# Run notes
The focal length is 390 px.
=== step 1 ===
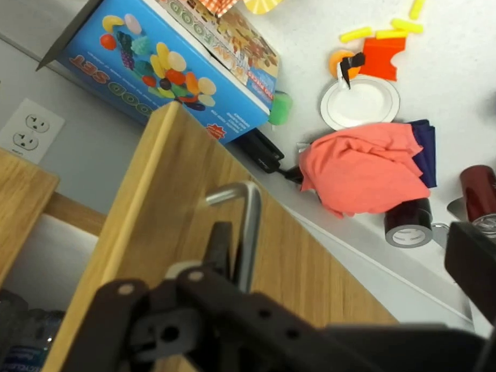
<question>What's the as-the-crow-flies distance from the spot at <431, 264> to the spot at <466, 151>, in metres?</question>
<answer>Approximately 0.517 metres.</answer>
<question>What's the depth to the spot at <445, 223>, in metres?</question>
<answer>Approximately 1.060 metres.</answer>
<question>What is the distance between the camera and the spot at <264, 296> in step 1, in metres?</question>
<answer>Approximately 0.098 metres.</answer>
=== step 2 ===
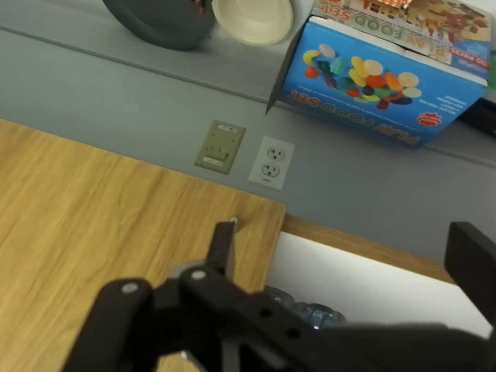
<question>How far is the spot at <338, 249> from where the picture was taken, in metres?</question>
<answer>Approximately 0.350 metres.</answer>
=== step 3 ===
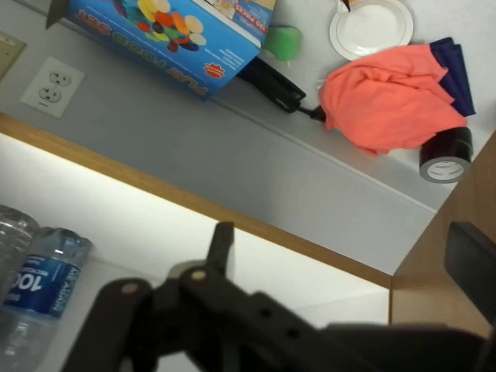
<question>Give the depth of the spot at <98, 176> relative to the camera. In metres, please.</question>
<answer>Approximately 0.359 metres.</answer>
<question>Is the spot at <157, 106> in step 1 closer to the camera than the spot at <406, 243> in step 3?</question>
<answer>Yes.</answer>
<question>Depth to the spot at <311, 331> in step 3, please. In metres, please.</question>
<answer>Approximately 0.086 metres.</answer>
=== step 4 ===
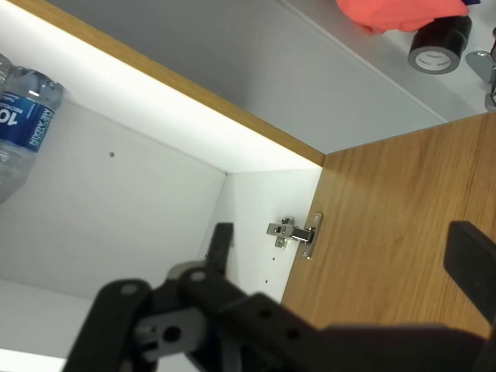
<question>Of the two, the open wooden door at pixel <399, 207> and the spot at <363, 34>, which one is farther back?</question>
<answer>The spot at <363, 34>.</answer>
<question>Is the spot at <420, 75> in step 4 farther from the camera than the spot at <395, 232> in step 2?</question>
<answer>Yes.</answer>
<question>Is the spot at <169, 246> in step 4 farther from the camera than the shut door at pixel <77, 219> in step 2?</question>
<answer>Yes.</answer>
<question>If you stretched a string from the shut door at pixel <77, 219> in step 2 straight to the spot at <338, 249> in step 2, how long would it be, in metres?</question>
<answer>Approximately 0.221 metres.</answer>
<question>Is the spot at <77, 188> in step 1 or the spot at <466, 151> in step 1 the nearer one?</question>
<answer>The spot at <77, 188> in step 1.</answer>
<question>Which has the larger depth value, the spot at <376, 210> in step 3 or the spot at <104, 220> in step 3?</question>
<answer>The spot at <376, 210> in step 3.</answer>
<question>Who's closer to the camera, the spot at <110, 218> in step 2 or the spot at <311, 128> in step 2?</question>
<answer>The spot at <110, 218> in step 2.</answer>
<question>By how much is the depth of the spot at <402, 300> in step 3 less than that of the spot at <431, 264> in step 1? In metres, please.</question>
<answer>0.827 metres.</answer>
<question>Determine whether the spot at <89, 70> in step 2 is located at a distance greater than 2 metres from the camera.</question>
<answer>No.</answer>
